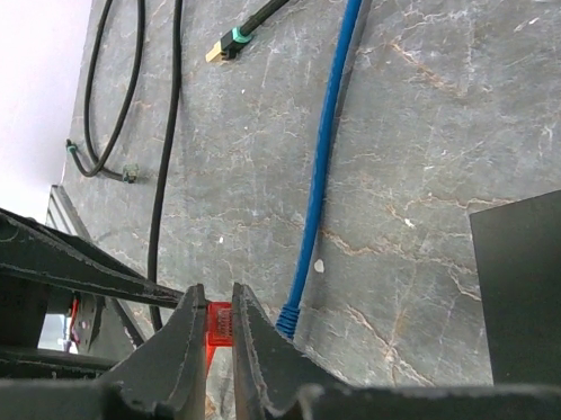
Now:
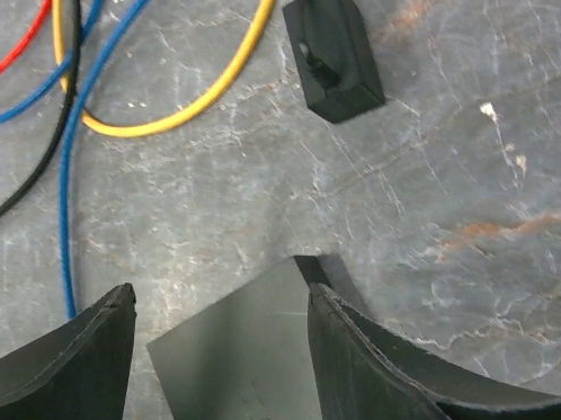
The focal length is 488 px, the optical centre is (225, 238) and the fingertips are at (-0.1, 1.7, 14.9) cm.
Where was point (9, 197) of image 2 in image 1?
out of view
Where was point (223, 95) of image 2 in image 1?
out of view
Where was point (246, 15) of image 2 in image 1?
out of view
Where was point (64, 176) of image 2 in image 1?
out of view
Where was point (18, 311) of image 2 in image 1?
[267, 141]
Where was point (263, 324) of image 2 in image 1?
out of view
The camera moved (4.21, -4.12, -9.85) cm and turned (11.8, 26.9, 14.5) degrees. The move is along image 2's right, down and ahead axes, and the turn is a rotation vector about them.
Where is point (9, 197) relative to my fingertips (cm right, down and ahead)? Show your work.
Same point in image 1: out of view, so can't triangulate
Depth by eye ~ 35.9 cm
Right of the camera = (x - centre x) * depth / focal length = (9 - 225) * 35.9 / 488 = -15.9 cm
Down from the camera = (y - centre y) * depth / focal length = (197 - 238) * 35.9 / 488 = -3.0 cm
From the fingertips = (right, down, depth) - fingertips = (-15.9, -3.0, 35.9) - (-0.1, 1.7, 14.9) = (-15.8, -4.7, 21.0) cm
Would the fingertips close on that exact spot? no
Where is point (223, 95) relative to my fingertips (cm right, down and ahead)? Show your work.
Same point in image 1: out of view, so can't triangulate
Depth by eye ~ 26.8 cm
Right of the camera = (x - centre x) * depth / focal length = (223 - 225) * 26.8 / 488 = -0.1 cm
Down from the camera = (y - centre y) * depth / focal length = (95 - 238) * 26.8 / 488 = -7.9 cm
From the fingertips = (right, down, depth) - fingertips = (-0.1, -7.9, 26.8) - (-0.1, 1.7, 14.9) = (0.0, -9.6, 11.9) cm
Would the fingertips close on that exact spot? no
